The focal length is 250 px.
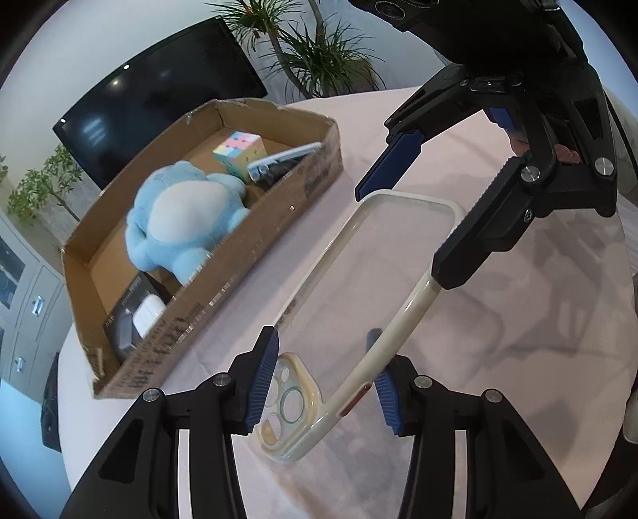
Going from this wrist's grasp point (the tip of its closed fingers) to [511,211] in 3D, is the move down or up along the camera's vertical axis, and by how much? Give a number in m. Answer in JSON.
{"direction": "up", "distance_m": 0.053}

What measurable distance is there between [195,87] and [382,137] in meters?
1.188

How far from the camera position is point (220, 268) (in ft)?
0.765

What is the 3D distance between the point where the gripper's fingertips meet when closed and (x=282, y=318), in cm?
2.9

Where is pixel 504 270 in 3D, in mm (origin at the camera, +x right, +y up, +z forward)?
(145, 0, 155)

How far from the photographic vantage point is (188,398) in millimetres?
67

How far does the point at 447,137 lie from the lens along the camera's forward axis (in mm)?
283

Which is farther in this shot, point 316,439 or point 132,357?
point 132,357

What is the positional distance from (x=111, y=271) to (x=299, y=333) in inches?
14.64

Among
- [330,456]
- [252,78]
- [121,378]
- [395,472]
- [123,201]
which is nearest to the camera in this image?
[395,472]

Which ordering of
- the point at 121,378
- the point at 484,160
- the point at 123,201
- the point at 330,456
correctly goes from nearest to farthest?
the point at 330,456, the point at 121,378, the point at 484,160, the point at 123,201

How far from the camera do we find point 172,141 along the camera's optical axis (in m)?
0.382

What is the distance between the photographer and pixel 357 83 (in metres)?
1.156

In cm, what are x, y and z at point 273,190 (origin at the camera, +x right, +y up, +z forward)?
(-4.6, 7.9, 23.2)

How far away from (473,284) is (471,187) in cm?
12.1

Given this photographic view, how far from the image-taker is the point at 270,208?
0.798 ft

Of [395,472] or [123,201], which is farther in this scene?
[123,201]

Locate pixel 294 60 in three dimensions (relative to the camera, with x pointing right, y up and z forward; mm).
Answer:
(-152, 1250, 1063)

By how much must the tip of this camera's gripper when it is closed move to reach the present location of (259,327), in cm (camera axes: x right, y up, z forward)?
(-5.4, -1.6, 8.4)

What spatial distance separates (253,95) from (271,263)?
4.646ft

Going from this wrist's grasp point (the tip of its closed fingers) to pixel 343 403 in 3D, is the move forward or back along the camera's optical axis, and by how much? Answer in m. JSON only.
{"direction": "back", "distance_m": 0.047}

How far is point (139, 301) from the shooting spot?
0.215 metres

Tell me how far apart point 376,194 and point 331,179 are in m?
0.185

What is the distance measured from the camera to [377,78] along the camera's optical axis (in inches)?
48.54

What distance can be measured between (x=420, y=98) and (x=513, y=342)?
6.70 inches

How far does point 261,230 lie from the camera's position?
0.823 feet

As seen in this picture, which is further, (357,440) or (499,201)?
(357,440)
